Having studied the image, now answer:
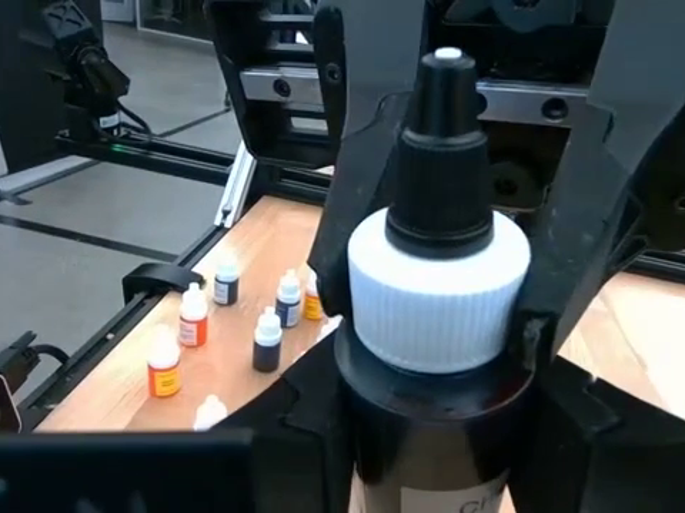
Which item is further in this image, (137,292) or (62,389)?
(137,292)

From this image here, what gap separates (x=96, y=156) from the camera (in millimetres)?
629

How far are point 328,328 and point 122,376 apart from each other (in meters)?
0.152

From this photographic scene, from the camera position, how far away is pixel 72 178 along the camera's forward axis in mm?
2602

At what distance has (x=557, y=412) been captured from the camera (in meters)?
0.066

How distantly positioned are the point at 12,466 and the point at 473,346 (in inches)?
2.16

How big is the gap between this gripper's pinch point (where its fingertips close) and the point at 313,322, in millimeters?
287

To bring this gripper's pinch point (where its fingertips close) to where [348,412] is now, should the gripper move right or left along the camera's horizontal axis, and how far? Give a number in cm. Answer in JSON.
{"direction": "left", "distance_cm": 1.8}

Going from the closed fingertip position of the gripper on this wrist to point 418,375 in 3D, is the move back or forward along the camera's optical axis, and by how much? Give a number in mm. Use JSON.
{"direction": "back", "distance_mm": 36}

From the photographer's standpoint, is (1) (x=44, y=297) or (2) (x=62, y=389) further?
(1) (x=44, y=297)

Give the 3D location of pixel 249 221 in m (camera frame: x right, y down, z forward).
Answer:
(-0.105, -0.040, 0.537)

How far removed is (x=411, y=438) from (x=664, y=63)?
0.076 metres

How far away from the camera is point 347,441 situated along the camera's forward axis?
0.255 ft

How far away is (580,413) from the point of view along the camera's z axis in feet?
0.202

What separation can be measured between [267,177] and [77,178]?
8.000 feet

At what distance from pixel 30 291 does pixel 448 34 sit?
1.964 m

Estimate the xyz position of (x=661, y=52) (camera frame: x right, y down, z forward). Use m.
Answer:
(0.055, -0.035, 0.076)

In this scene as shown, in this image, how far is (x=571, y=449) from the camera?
0.203 ft

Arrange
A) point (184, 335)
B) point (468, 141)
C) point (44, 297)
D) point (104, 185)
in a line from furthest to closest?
point (104, 185), point (44, 297), point (184, 335), point (468, 141)

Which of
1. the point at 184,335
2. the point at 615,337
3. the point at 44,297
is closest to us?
the point at 184,335

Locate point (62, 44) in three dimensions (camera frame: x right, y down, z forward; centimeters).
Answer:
(-31.2, -23.7, 53.9)

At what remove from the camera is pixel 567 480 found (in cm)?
6.3

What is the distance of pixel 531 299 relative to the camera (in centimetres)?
7.1

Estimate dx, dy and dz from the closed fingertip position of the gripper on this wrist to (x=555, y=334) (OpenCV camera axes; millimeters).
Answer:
(16, -6, -36)

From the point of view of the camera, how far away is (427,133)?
0.198ft

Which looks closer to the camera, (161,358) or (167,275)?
(161,358)

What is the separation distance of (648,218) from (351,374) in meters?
0.077
